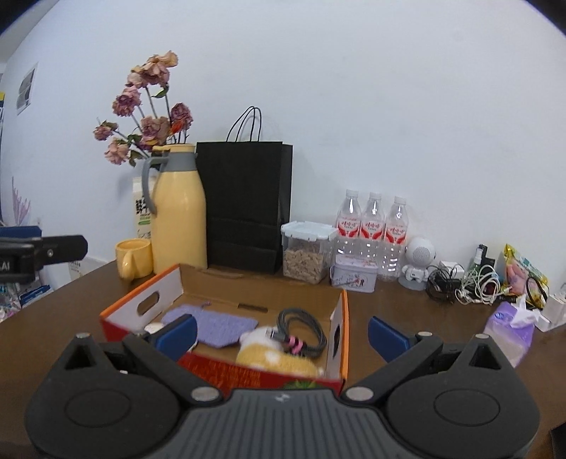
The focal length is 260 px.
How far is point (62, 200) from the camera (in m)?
0.992
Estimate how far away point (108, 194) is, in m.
0.886
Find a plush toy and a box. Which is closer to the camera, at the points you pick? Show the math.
Plush toy: at (260, 352), depth ~ 29.2 cm
Box: at (307, 243), depth ~ 59.8 cm
Compare the depths: 29.2 < 59.8
Closer: plush toy
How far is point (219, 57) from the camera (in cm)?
62.4
